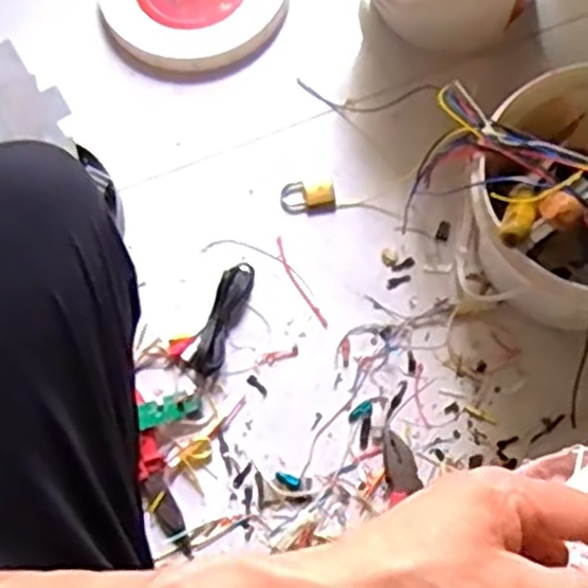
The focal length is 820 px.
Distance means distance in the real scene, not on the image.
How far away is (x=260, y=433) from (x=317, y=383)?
0.08 metres

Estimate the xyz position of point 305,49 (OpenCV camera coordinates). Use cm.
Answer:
(1.3, -28.7, 96.4)

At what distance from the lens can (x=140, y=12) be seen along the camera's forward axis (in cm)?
99.2

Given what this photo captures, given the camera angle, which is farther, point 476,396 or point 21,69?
point 21,69

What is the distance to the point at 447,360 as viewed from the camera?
0.83m

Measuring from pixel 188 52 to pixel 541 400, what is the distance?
56.6 centimetres

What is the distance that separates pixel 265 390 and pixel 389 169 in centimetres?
28.1

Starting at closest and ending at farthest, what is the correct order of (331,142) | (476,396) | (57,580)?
(57,580)
(476,396)
(331,142)

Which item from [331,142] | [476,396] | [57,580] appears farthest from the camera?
[331,142]

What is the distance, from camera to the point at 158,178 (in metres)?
0.93

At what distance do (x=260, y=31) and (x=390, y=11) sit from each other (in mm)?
158

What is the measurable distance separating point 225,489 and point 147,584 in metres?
0.49

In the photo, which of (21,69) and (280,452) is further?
(21,69)

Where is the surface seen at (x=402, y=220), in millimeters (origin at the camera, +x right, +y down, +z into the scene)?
(117, -79, 880)

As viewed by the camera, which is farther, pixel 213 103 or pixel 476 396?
pixel 213 103

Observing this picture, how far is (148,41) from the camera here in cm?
97.4

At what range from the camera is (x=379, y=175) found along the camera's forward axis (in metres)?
0.90

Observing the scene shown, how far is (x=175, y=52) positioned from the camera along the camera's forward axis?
3.202ft

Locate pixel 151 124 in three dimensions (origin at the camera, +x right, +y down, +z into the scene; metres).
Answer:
(-0.161, -0.193, 0.945)

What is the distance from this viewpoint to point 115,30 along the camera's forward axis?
97.4 cm

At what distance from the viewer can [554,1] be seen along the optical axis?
987mm

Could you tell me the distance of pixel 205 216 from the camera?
908 mm

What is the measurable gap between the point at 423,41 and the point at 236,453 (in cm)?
49.5
